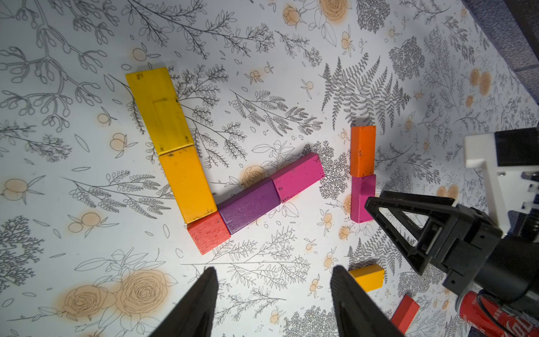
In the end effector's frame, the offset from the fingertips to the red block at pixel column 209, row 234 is 0.059 meters left, 0.044 meters down and 0.070 meters forward.
